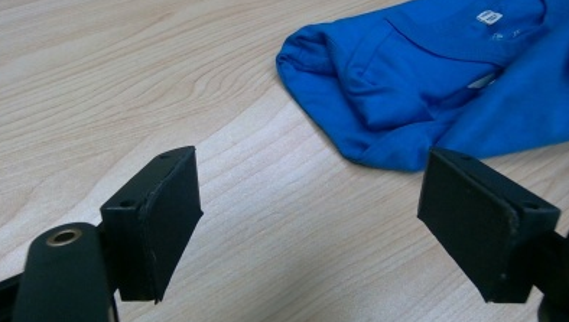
the spot at pixel (253, 249) range from camera (meters) = 0.146
proximity winner the spot at pixel (16, 9) vs the spot at pixel (85, 126) = spot at pixel (85, 126)
the spot at pixel (155, 318) distance from lens (meters) = 0.129
range the spot at pixel (253, 249) to the spot at pixel (220, 296) (meters) = 0.025
depth at the spot at pixel (220, 296) (meters) = 0.135
the spot at pixel (152, 119) depth estimate (meters) = 0.180
